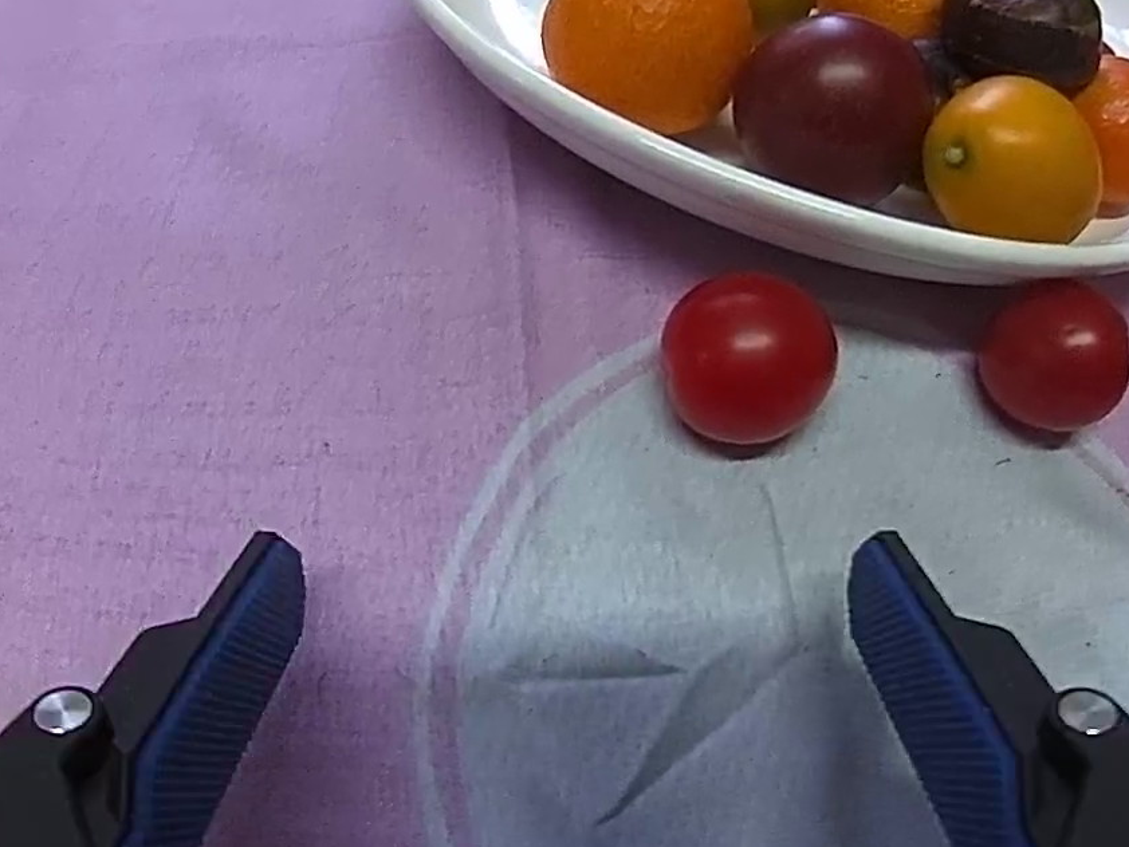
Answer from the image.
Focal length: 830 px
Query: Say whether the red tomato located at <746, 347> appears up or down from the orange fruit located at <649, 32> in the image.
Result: Down
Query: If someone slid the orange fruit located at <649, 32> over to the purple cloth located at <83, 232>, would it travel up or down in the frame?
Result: Down
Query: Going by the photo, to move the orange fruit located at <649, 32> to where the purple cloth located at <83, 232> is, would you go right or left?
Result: Left
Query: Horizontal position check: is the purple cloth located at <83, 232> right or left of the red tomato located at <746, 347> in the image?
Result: Left
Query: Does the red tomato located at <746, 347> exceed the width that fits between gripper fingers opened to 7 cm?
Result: No
